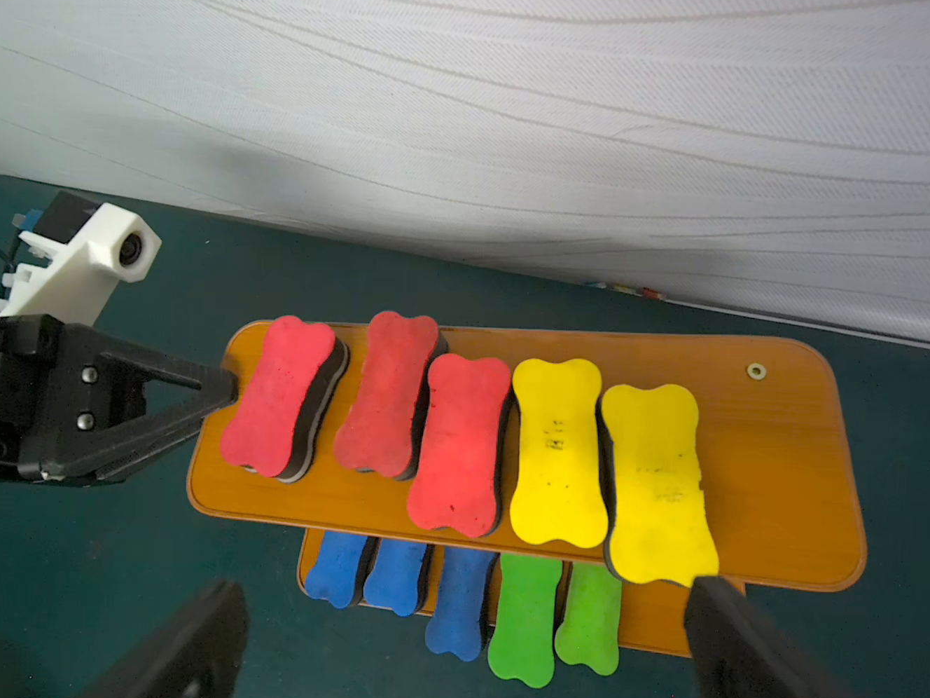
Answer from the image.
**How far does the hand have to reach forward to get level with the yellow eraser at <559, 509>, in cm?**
7.2 cm from the fingertips.

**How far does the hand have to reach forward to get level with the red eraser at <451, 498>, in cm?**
8.3 cm from the fingertips.

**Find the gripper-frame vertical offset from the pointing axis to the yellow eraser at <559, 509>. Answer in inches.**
Shift 1.7 in down.

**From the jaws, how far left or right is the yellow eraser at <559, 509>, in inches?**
1.5 in to the right or so.

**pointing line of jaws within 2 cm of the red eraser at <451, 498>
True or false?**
false

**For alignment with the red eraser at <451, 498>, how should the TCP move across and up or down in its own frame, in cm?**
It's 0.4 cm to the left and 4.8 cm down.

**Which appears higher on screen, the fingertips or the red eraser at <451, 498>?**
The red eraser at <451, 498> is higher in the shot.

